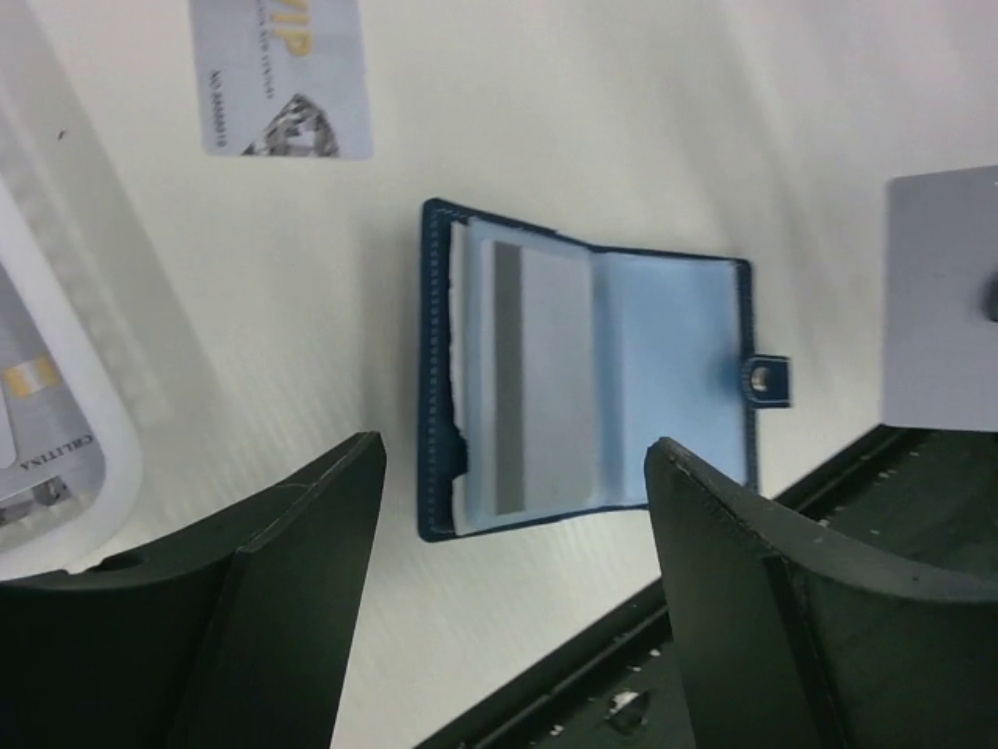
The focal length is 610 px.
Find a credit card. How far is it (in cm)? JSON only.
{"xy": [283, 85], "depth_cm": 20.2}
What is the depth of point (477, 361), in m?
0.186
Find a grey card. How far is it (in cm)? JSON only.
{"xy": [941, 331], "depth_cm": 19.3}
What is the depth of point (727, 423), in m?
0.247
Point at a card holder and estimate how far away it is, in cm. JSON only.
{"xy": [569, 351], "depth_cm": 21.4}
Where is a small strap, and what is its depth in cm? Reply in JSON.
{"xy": [764, 373], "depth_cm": 24.1}
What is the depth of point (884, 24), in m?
0.313
